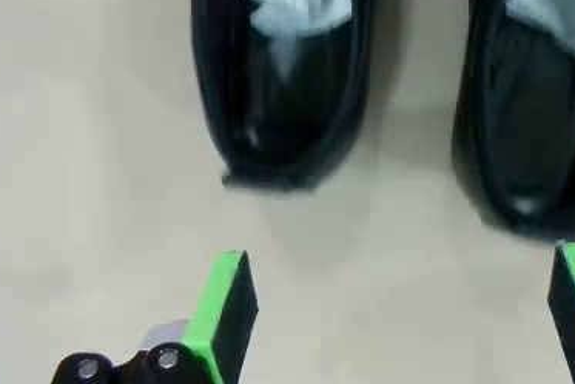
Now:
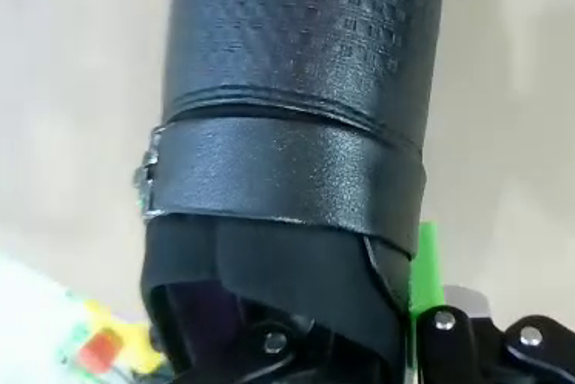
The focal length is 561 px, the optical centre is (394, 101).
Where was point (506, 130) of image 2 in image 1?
[148, 265]
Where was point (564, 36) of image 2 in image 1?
[177, 211]
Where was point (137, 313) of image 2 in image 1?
out of view
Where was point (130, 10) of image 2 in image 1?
out of view
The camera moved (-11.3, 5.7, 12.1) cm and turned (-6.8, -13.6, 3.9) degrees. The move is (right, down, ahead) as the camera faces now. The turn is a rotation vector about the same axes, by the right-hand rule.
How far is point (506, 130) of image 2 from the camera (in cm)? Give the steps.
In image 1: (148, 265)
Lens distortion: too large to triangulate
Estimated depth ≈ 22.9 cm
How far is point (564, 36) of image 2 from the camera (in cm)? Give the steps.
In image 1: (177, 211)
Lens distortion: too large to triangulate
Estimated depth ≈ 21.0 cm
